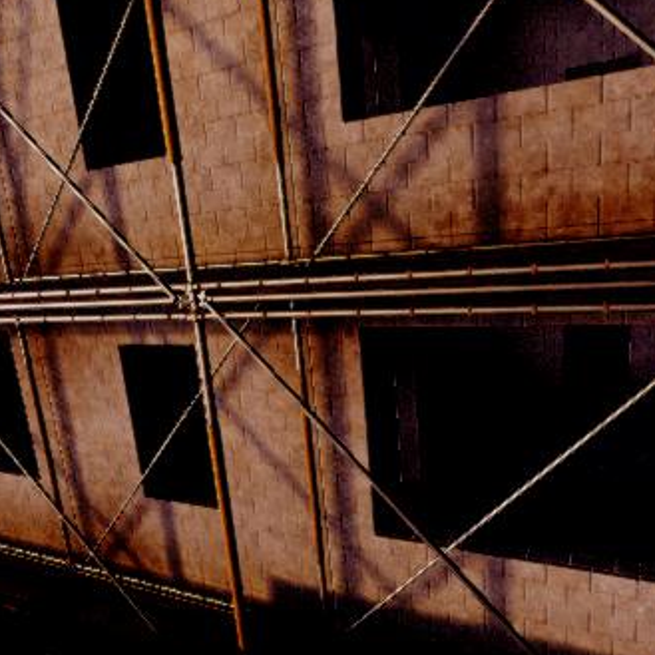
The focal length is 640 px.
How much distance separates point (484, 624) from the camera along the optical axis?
617 cm

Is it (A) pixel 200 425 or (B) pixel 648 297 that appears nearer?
(B) pixel 648 297

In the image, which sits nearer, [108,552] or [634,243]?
[634,243]

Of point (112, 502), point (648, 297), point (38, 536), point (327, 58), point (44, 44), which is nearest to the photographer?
point (648, 297)

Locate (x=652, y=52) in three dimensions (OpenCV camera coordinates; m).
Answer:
(1.47, -1.24, 3.22)

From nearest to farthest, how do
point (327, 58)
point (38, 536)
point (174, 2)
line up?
point (327, 58)
point (174, 2)
point (38, 536)

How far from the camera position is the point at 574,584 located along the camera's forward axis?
5.72 m

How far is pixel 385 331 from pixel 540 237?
2.84 metres

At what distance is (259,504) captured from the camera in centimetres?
705

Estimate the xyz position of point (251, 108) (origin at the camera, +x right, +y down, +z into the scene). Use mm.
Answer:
(-738, -2011, 6106)

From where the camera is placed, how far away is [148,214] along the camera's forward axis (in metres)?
6.86

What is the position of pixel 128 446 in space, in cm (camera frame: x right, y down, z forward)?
(-254, 153, 776)

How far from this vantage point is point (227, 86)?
20.2ft

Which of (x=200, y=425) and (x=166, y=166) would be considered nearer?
(x=166, y=166)

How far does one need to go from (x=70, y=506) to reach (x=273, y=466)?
142 inches

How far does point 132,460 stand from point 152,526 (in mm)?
916

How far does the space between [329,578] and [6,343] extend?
42.7 ft

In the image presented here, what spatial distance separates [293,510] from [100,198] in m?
4.10

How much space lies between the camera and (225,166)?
6345mm

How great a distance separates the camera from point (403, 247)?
5763 millimetres

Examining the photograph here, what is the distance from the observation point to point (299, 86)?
587 centimetres

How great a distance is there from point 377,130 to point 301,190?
0.87 metres

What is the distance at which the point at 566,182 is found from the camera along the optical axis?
16.8 feet
